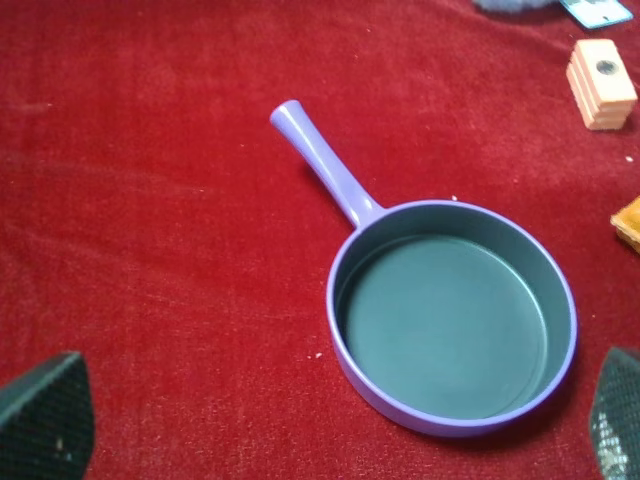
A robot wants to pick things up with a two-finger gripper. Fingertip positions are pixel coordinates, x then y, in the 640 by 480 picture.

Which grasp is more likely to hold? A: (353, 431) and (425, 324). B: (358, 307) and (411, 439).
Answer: A

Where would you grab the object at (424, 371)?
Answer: [[316, 246], [392, 280]]

